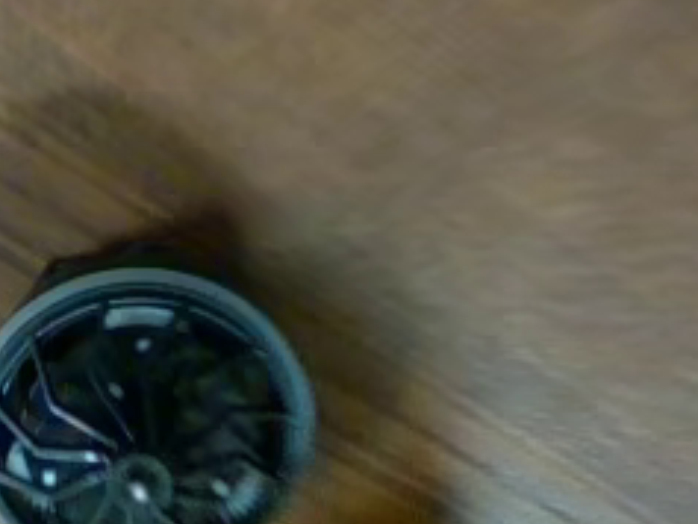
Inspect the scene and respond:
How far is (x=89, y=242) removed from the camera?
15.4cm

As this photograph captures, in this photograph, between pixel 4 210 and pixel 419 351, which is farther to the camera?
pixel 419 351

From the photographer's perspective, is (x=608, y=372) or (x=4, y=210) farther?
(x=608, y=372)

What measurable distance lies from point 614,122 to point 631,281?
0.027 m

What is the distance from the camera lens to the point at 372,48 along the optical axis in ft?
0.510

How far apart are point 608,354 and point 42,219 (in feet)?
0.326

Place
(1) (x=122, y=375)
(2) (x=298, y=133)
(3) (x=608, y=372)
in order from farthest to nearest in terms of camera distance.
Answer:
(3) (x=608, y=372)
(2) (x=298, y=133)
(1) (x=122, y=375)

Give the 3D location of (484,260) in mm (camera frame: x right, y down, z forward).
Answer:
(21, 0, 169)

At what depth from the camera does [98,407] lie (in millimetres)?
134

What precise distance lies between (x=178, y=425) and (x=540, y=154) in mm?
74

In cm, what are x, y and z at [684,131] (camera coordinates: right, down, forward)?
(5.2, -2.1, 16.9)

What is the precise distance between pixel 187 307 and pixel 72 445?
1.03 inches

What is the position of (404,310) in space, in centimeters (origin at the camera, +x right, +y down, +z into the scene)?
(0.9, 0.8, 16.8)

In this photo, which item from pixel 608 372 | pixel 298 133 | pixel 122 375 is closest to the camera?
pixel 122 375

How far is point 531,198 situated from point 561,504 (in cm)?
5.8

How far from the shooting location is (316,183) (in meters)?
0.159

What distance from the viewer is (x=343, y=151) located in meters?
0.159

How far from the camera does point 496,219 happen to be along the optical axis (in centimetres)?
16.7

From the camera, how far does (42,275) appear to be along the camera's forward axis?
0.500 ft

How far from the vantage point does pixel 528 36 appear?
160mm

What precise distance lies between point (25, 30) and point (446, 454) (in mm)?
103

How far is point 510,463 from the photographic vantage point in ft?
0.591
